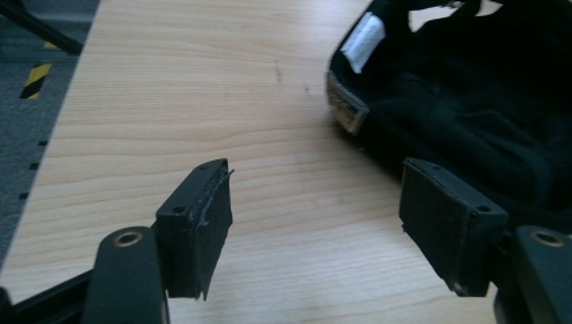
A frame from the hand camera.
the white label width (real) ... 1.6 centimetres
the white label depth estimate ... 16.6 centimetres
